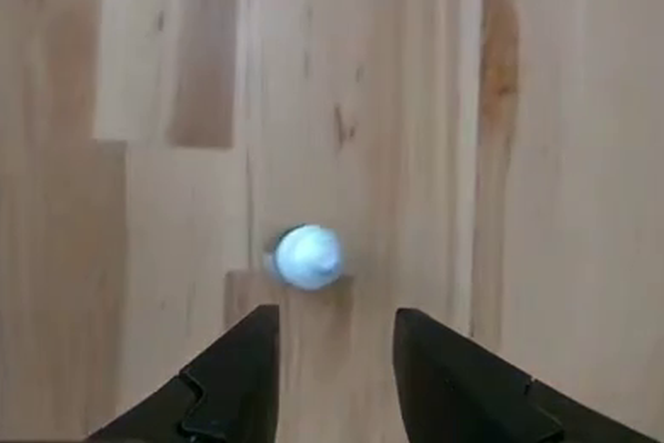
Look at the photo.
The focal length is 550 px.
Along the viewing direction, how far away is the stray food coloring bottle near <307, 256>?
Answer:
It's roughly 18 centimetres from the lens.
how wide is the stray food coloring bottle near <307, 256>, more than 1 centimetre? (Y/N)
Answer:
Y
